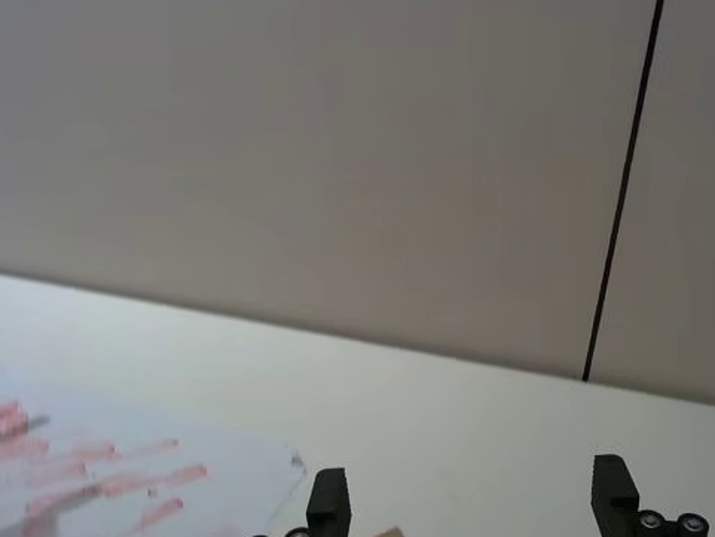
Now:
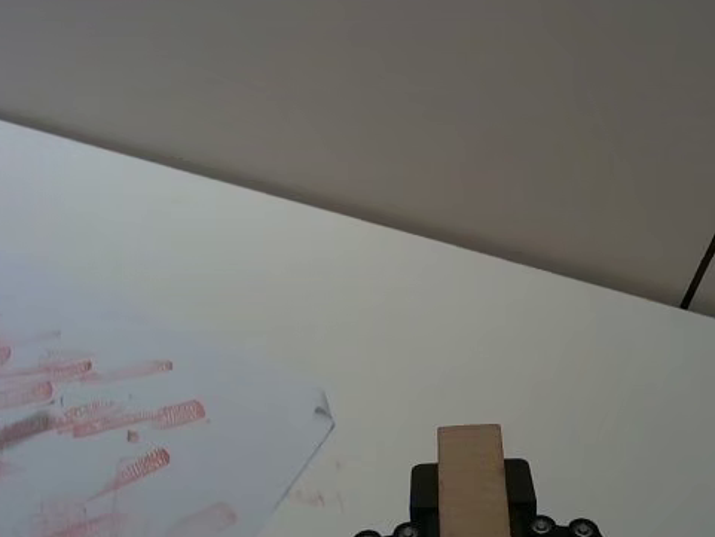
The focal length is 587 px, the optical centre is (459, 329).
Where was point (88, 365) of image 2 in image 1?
[112, 448]
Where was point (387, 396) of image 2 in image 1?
[345, 448]
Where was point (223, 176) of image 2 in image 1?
[205, 310]
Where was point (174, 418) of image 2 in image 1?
[184, 477]
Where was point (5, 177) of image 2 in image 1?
[30, 325]
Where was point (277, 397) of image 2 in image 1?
[261, 456]
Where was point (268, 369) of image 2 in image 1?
[253, 438]
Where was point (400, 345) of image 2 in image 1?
[353, 413]
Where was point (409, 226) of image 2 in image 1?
[354, 333]
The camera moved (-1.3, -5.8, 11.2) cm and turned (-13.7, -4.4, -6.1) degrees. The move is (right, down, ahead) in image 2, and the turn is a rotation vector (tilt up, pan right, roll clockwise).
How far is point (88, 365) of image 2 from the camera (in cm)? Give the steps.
Same point in image 1: (112, 448)
Lens distortion: small
With the camera's turn undone = (112, 448) rotated by (13.7, 4.4, 6.1) degrees = (171, 271)
Parallax in y = 271 − 365 = -94 px
Pixels from centre = 271 − 329 = -58 px
Depth = (focal length × move down − pixels from centre × move ahead) / parallax = (587 × (-5.8) − (-58) × 11.2) / (-94) = (-3404.6 − (-649.6)) / (-94) = -2755 / (-94) = 29.3 cm
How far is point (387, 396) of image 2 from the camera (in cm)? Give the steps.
Same point in image 1: (345, 448)
Lens distortion: small
With the camera's turn undone = (345, 448) rotated by (13.7, 4.4, 6.1) degrees = (389, 296)
Parallax in y = 296 − 396 = -100 px
Pixels from centre = 296 − 329 = -33 px
Depth = (focal length × move down − pixels from centre × move ahead) / parallax = (587 × (-5.8) − (-33) × 11.2) / (-100) = (-3404.6 − (-369.6)) / (-100) = -3035 / (-100) = 30.4 cm
